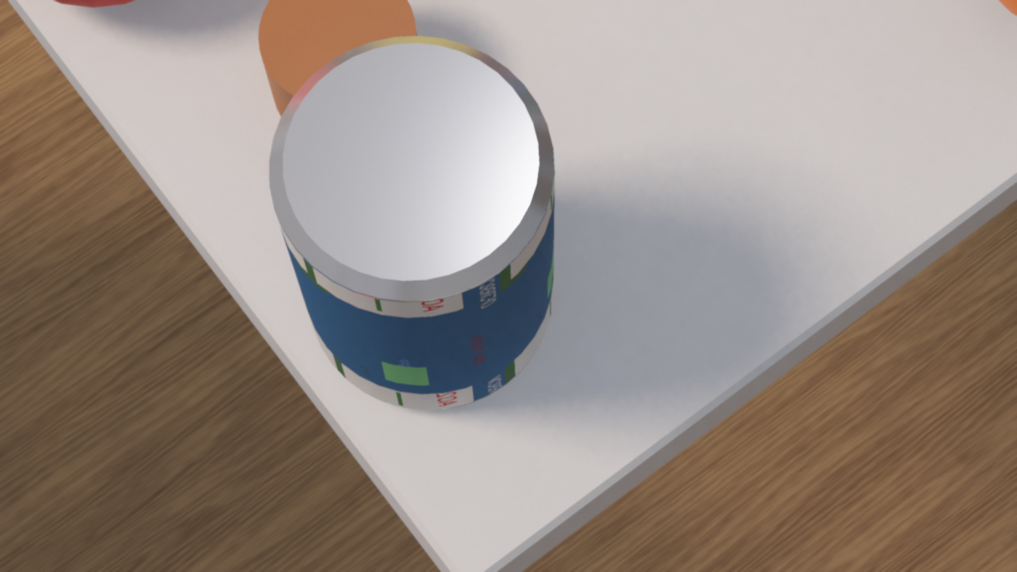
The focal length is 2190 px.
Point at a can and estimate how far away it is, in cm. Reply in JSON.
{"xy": [419, 218], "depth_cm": 55.8}
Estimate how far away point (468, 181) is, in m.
0.561
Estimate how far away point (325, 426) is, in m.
1.473
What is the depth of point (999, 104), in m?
0.685
